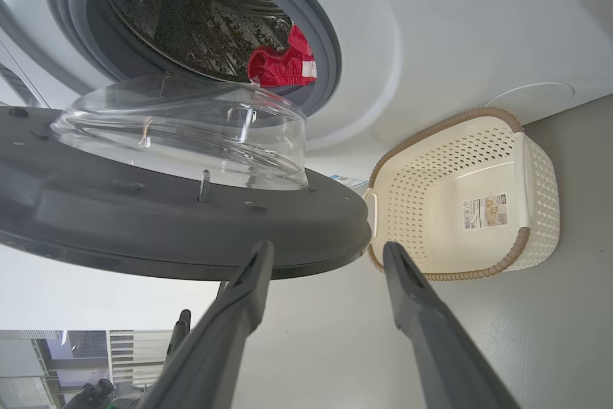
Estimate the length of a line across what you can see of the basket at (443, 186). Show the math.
Physical size ≈ 29.3 cm
Opposite edges: (367, 190), (556, 182)
Apparent size = √((556 - 367)² + (190 - 182)²) = 189 px
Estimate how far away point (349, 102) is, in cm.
41.8
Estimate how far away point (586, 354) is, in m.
0.34
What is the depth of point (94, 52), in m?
0.34
